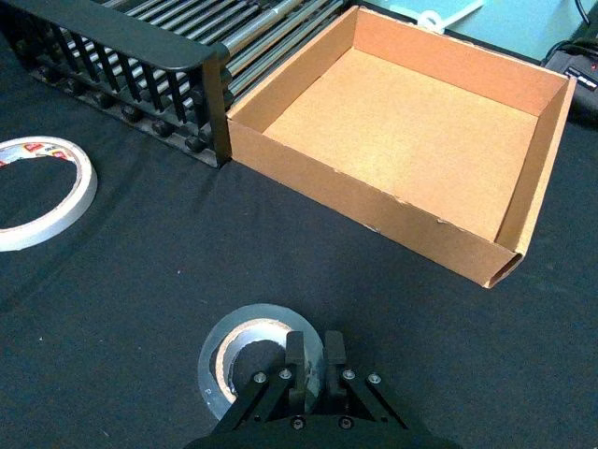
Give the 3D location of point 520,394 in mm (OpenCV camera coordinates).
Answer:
(113, 84, 187)

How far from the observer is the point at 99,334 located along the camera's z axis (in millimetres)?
195

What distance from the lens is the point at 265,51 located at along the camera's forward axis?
0.275 m

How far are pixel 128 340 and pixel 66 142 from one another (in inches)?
6.21

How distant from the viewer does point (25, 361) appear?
0.607 feet

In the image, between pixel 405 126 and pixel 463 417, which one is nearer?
pixel 463 417

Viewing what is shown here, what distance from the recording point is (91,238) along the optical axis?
8.99 inches

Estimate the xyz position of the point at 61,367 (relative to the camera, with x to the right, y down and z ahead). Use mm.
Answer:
(-121, 69, 184)

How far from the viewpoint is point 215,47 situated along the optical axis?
209 millimetres

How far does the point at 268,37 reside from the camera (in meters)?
0.266

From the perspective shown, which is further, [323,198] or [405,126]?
[405,126]

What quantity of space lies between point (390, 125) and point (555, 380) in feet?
0.695

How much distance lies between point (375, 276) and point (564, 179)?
0.184 m

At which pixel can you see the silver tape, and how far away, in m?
[229, 331], 0.181 m

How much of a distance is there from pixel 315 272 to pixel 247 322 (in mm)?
55

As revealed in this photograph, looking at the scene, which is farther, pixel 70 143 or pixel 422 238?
pixel 70 143

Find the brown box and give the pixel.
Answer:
[364, 200]

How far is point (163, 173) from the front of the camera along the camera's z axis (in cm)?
26.3

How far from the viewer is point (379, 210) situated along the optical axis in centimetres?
22.5
